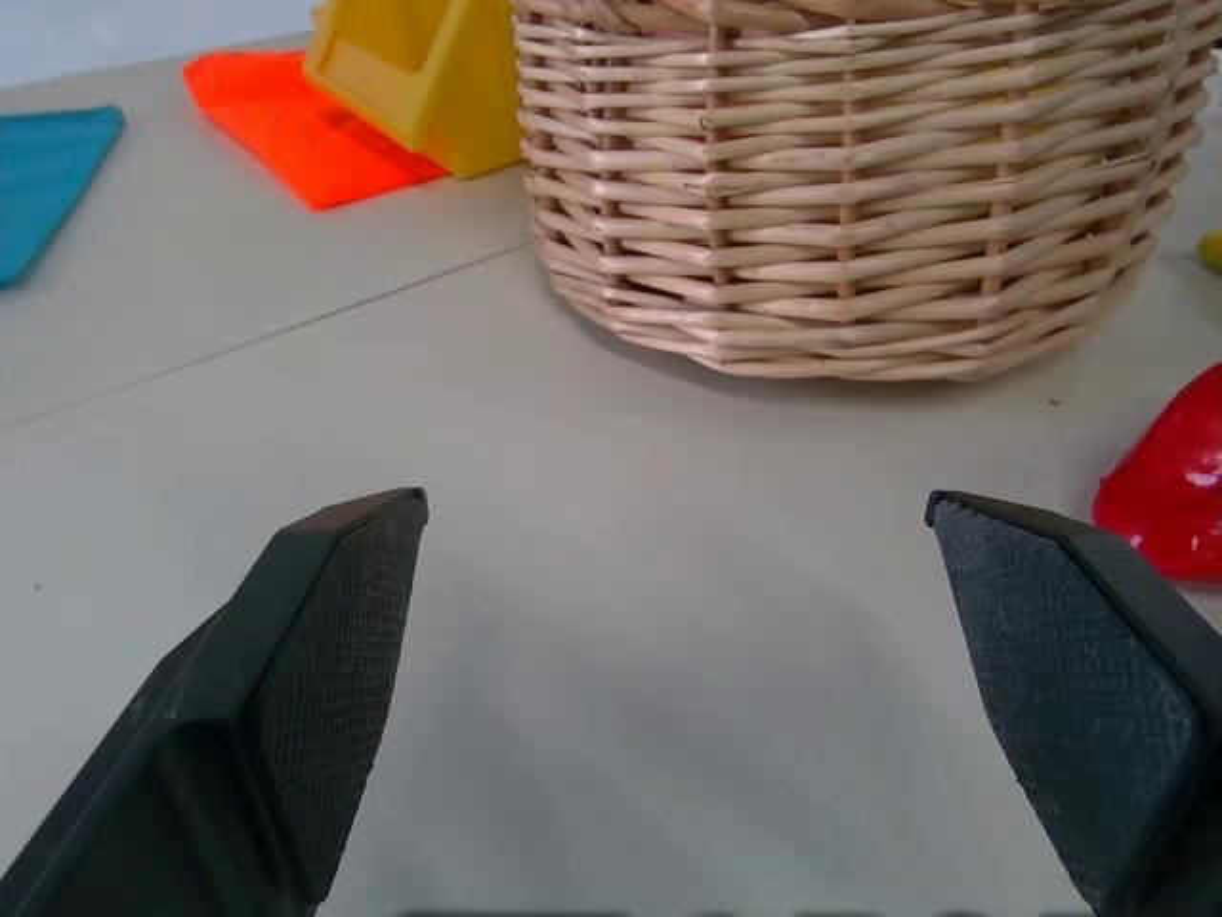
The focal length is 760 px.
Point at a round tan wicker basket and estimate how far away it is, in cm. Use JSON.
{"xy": [848, 180], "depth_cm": 17.5}
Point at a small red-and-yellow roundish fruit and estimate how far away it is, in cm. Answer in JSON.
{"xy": [1177, 478], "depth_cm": 15.8}
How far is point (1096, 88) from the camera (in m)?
0.17
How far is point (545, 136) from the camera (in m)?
0.21
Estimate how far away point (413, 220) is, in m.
0.32
